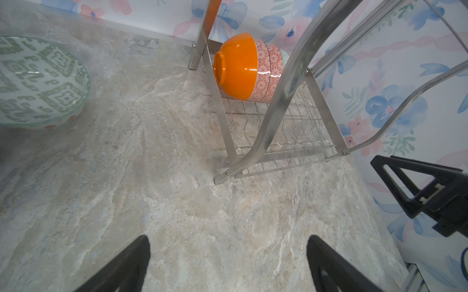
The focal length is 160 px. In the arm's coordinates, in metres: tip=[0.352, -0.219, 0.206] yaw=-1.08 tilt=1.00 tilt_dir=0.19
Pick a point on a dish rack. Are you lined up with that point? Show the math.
Dish rack: pixel (283, 134)
Where the gripper would land if it went straight down: (173, 241)
Gap right in the picture ~ 0.262 m
Gap up in the picture ~ 0.247 m
Picture right, in the arm's axes = (cos(yaw), sin(yaw)) = (cos(-1.08), sin(-1.08)) = (0.471, -0.882)
Picture up, in the arm's axes = (-sin(yaw), cos(yaw)) = (0.882, 0.471)
Move = gap right * picture right + gap up * picture up = 0.262 * (0.471, -0.882) + 0.247 * (0.882, 0.471) = (0.341, -0.115) m
New position = tip + move = (0.352, -0.219) + (0.341, -0.115) = (0.693, -0.334) m
Length of the move = sqrt(0.341**2 + (-0.115)**2) = 0.360 m
Lined up (within 0.02 m)? 0.360 >= 0.02, so no
